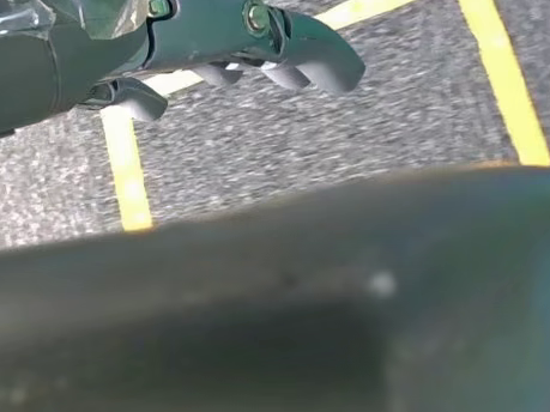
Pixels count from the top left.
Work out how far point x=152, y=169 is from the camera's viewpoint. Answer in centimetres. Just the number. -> 65.1
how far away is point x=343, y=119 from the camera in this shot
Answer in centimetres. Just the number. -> 60.6
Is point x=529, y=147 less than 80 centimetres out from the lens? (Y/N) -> Y.
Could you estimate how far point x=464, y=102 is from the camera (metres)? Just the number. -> 0.583
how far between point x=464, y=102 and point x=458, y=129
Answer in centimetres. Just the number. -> 3.0
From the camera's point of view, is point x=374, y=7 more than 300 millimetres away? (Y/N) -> Y.
